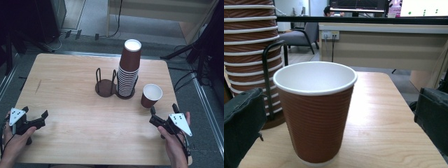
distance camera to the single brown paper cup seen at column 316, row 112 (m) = 0.14
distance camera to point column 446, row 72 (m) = 1.21
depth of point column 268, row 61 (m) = 0.21
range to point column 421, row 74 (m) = 1.81
